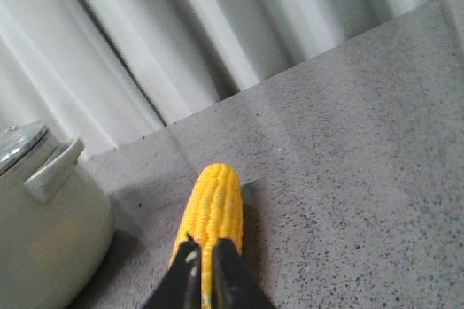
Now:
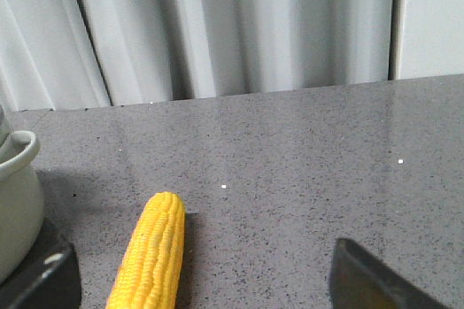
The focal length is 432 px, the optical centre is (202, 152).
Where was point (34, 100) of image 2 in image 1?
[98, 146]
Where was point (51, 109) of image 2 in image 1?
[115, 148]
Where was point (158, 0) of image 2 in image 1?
[177, 11]
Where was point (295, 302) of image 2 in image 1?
[375, 223]
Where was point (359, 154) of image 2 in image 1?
[420, 69]
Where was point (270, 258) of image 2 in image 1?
[339, 192]
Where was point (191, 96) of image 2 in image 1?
[237, 92]
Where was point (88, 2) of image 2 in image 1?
[115, 36]
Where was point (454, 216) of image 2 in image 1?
out of view
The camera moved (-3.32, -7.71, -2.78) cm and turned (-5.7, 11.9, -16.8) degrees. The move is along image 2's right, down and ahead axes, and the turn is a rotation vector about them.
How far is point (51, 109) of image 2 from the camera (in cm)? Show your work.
In image 1: (115, 148)
Lens distortion: small
Without the rotation = (115, 148) rotated by (5.7, -11.9, 16.8) degrees = (28, 63)
Disparity in y = 63 - 109 = -46 px
Pixels from centre = 63 - 152 = -89 px
Depth = (focal length * move down - pixels from centre * move ahead) / disparity = (432 * (-7.71) - (-89) * (-2.78)) / (-46) = (-3330.72 - 247.42) / (-46) = -3578.14 / (-46) = 77.8 cm
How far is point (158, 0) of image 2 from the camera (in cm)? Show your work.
In image 1: (177, 11)
Lens distortion: small
Without the rotation = (177, 11) rotated by (5.7, -11.9, 16.8) degrees = (135, -57)
Disparity in y = -57 - 0 = -57 px
Pixels from centre = -57 - 152 = -209 px
Depth = (focal length * move down - pixels from centre * move ahead) / disparity = (432 * (-7.71) - (-209) * (-2.78)) / (-57) = (-3330.72 - 581.02) / (-57) = -3911.74 / (-57) = 68.6 cm
